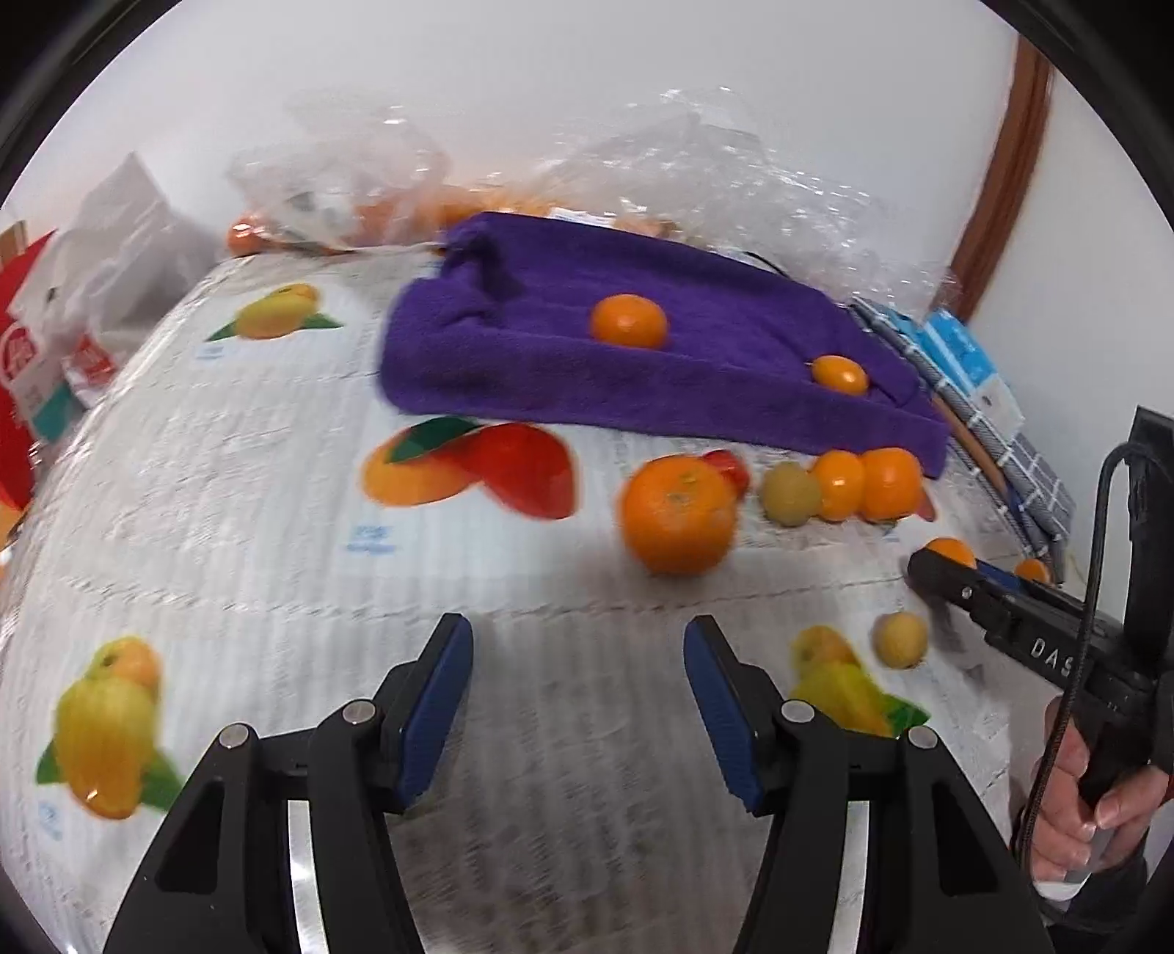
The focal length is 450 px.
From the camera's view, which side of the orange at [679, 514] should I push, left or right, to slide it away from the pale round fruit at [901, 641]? right
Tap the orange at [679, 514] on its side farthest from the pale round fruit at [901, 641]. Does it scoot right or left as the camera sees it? right
